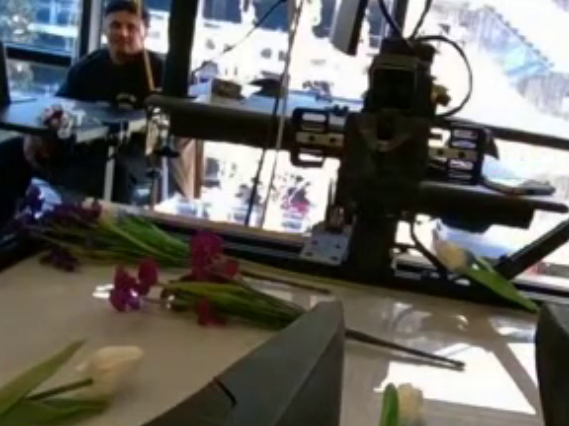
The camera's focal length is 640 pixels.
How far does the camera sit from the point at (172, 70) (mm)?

~1207 mm

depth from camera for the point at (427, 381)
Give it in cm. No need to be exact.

~55 cm

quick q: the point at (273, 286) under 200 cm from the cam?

Yes

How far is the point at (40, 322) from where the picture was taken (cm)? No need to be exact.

~58 cm

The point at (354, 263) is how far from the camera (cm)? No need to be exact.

~78 cm

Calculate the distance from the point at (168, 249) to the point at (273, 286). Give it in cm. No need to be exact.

~12 cm

